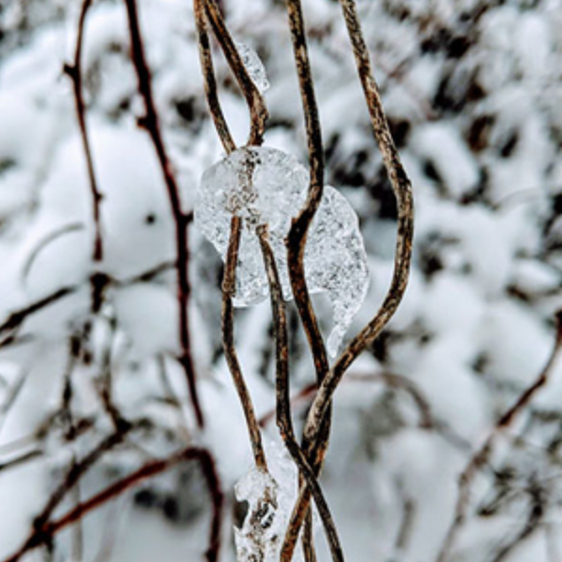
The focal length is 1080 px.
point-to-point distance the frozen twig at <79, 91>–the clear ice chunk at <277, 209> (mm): 155
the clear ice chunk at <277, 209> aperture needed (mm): 33
